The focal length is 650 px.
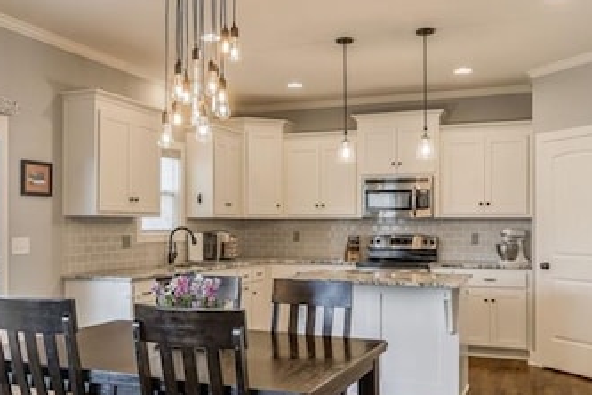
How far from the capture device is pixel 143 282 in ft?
16.3

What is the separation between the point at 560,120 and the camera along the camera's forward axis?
5.92m

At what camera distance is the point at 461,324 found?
4723 millimetres

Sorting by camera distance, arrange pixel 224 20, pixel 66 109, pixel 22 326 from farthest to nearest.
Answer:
pixel 66 109
pixel 224 20
pixel 22 326

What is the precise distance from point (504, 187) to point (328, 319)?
13.0 feet

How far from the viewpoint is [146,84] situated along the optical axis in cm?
608

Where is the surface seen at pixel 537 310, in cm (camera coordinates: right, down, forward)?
(220, 104, 603)

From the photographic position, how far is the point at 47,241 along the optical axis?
4.76 meters

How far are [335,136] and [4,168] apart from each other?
386 centimetres

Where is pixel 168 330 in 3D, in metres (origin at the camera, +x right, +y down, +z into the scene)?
(-0.43, 0.44, 2.14)

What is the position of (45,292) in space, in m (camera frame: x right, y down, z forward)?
(-1.87, 0.71, 4.72)

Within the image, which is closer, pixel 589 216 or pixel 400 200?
pixel 589 216

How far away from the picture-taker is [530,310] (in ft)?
20.3

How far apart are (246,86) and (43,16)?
8.54ft

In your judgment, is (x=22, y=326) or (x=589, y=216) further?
(x=589, y=216)

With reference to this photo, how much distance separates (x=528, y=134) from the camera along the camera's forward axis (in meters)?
6.52

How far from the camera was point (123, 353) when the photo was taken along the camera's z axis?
2670 millimetres

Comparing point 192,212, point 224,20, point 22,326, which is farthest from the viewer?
point 192,212

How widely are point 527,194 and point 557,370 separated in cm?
171

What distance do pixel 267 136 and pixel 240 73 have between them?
4.28 feet

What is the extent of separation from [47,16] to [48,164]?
3.52 ft

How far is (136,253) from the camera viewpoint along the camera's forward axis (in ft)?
19.2

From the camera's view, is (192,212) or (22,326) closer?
(22,326)
